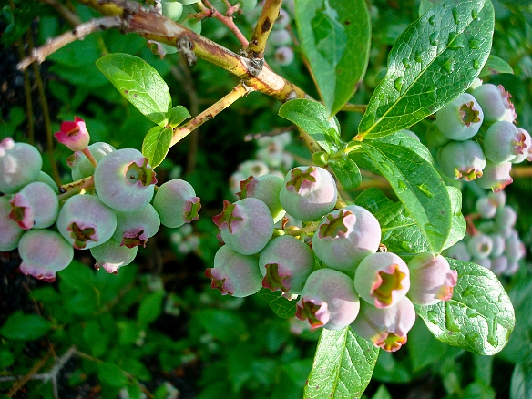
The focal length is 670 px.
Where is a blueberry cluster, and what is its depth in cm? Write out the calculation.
Pixel: (323, 258)
Opposite edges: (221, 212), (445, 300)
Size in the image = √((445 − 221)² + (300 − 212)²) = 241 px
Real size ≈ 4.5 cm
Distance = focal length × real size / size in the image = 670 × 4.5 / 241 = 12.5 cm
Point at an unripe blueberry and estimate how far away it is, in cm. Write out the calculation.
Pixel: (346, 238)
Opposite edges: (320, 259), (373, 216)
Size in the image = √((373 − 320)² + (259 − 216)²) = 68 px
Real size ≈ 1.3 cm
Distance = focal length × real size / size in the image = 670 × 1.3 / 68 = 12.8 cm
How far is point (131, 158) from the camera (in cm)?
12.1
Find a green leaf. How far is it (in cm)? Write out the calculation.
Pixel: (415, 189)
Opposite edges: (382, 142), (448, 235)
Size in the image = √((448 − 382)² + (235 − 142)²) = 114 px
Real size ≈ 2.2 cm
Distance = focal length × real size / size in the image = 670 × 2.2 / 114 = 12.9 cm
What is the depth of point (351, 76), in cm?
10.7
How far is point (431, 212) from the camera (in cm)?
12.3
